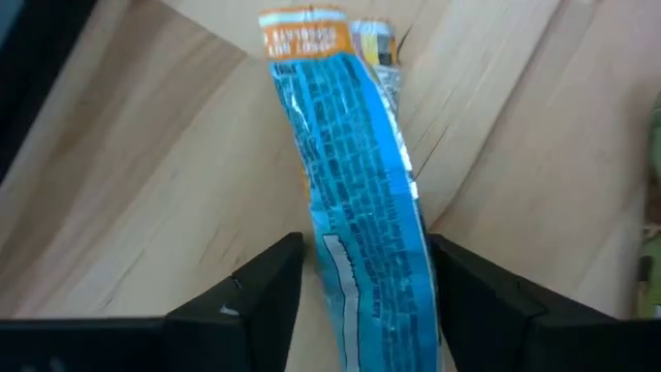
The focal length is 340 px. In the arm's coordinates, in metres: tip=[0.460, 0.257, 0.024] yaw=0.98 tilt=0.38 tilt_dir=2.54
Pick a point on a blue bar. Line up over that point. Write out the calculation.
Blue bar: at (356, 206)
Going straight down, the gripper lands at: (364, 247)
Error right in the picture: about -0.004 m
Error up in the picture: about 0.014 m
Picture right, in the arm's axes = (cos(yaw), sin(yaw)) = (cos(0.98), sin(0.98)) = (0.557, 0.830)
Picture up, in the arm's axes = (-sin(yaw), cos(yaw)) = (-0.830, 0.557)
Move = error right * picture right + error up * picture up = -0.004 * (0.557, 0.830) + 0.014 * (-0.830, 0.557) = (-0.014, 0.004) m
New position = tip + move = (0.460, 0.257) + (-0.014, 0.004) = (0.446, 0.261) m
Length of the move = sqrt((-0.014)^2 + 0.004^2) = 0.015 m
Lined up to begin with (within 0.02 m)? 0.015 < 0.02, so yes
